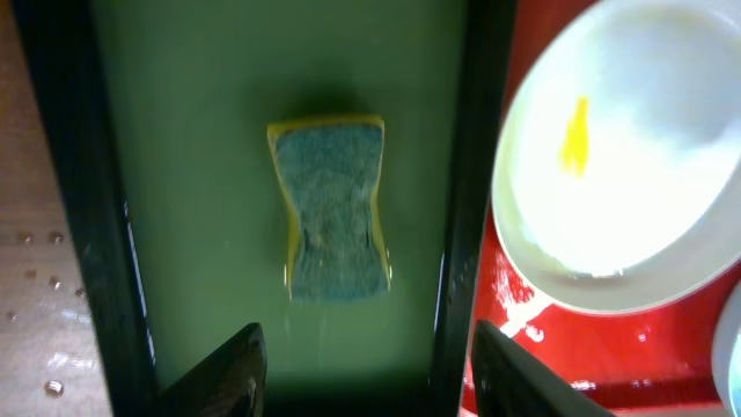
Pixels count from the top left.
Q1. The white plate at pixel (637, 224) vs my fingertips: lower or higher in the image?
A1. higher

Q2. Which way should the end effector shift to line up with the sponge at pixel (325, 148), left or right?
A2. left

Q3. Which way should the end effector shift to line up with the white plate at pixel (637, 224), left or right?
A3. right

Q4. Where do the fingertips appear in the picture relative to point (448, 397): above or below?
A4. above

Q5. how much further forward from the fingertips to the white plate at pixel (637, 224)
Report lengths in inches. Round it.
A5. 5

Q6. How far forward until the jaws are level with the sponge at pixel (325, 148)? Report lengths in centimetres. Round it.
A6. 10

